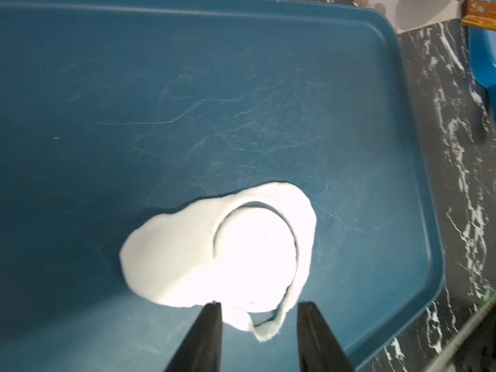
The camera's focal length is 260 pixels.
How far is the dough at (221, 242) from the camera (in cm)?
17.5
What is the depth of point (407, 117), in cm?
26.6
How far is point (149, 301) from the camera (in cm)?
14.4
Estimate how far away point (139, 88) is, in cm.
15.2
